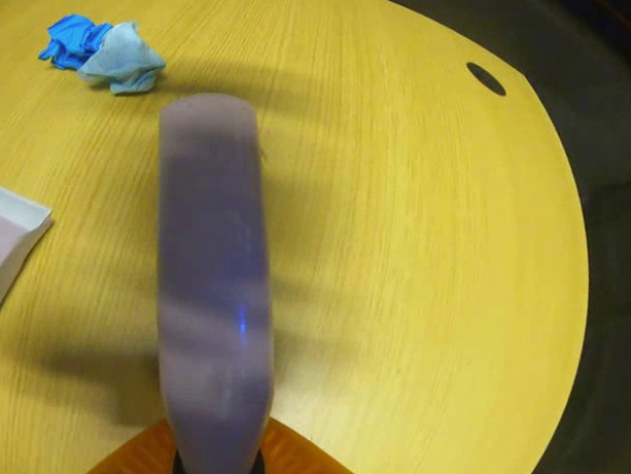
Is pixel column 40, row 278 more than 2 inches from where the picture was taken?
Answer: yes
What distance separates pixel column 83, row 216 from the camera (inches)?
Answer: approximately 4.7 inches
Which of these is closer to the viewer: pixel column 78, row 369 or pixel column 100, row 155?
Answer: pixel column 78, row 369
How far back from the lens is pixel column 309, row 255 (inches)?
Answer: approximately 5.9 inches
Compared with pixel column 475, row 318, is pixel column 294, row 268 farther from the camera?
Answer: no
